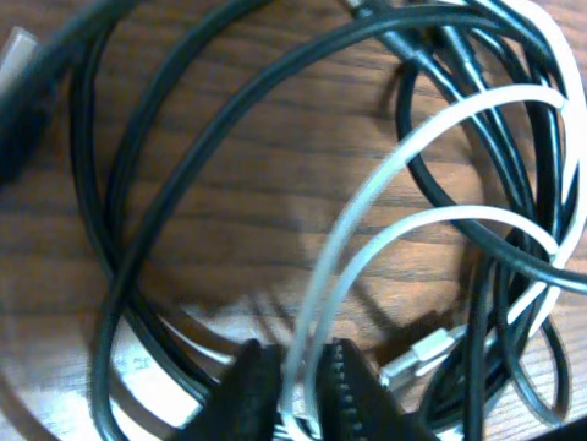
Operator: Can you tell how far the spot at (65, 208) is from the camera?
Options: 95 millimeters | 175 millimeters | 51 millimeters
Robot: 95 millimeters
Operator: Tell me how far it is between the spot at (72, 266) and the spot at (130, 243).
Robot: 15 millimeters
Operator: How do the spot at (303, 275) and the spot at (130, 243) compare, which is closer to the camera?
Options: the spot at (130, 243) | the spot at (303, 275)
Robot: the spot at (130, 243)
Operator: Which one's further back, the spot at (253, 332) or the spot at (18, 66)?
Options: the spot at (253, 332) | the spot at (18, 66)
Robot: the spot at (253, 332)
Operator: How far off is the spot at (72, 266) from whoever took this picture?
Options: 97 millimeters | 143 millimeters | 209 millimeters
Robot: 97 millimeters
